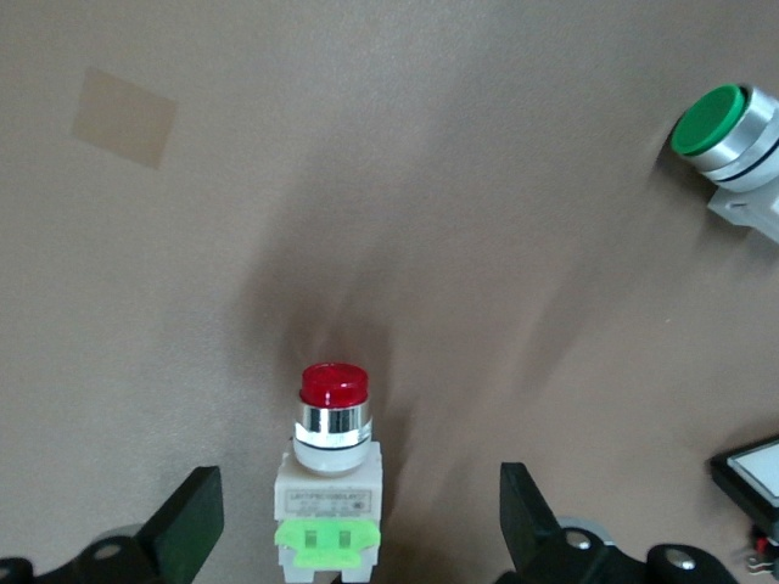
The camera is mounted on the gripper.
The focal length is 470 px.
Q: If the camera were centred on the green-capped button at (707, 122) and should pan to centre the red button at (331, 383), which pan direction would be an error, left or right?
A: right
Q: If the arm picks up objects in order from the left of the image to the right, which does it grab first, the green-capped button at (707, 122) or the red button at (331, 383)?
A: the red button
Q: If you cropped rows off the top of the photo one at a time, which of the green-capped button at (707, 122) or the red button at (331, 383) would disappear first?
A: the green-capped button
